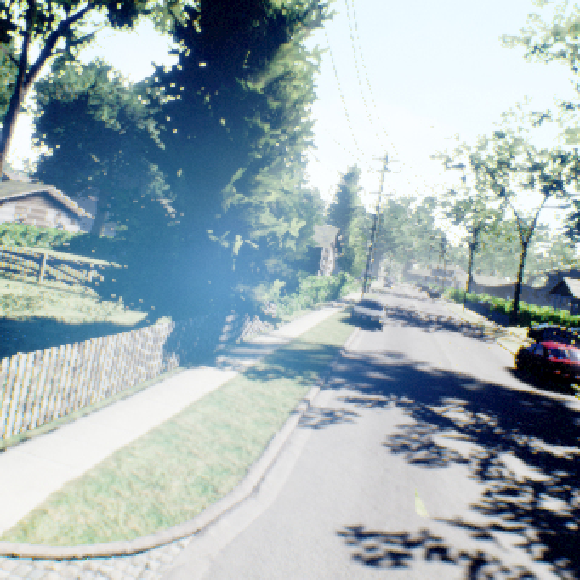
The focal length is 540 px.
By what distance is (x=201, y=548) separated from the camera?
256 inches

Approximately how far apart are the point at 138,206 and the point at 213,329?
170 inches

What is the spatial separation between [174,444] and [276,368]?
7316 millimetres

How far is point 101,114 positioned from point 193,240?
53650 mm

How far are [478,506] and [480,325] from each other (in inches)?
1739

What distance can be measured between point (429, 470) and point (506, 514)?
1.62m

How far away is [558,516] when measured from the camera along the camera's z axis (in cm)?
948

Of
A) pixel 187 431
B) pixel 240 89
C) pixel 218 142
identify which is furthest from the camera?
pixel 218 142

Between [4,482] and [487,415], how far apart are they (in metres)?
12.6

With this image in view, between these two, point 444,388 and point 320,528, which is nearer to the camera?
point 320,528

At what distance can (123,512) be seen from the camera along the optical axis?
6762mm

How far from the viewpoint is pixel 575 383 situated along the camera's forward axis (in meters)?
22.4

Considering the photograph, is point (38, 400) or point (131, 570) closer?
point (131, 570)

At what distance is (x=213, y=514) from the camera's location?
715cm

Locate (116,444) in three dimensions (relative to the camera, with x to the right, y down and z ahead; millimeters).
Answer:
(-2677, 2321, 8684)

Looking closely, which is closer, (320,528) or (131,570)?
(131,570)

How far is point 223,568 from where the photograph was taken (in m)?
6.21

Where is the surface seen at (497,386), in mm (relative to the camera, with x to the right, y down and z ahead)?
(7535, 3397, 20525)

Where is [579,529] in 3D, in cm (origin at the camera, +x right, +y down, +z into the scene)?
(450, 367, 909)

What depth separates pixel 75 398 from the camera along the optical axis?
9838mm

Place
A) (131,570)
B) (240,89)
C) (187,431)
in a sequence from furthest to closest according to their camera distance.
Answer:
(240,89)
(187,431)
(131,570)

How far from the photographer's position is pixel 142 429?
31.2 ft

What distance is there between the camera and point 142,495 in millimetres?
7254
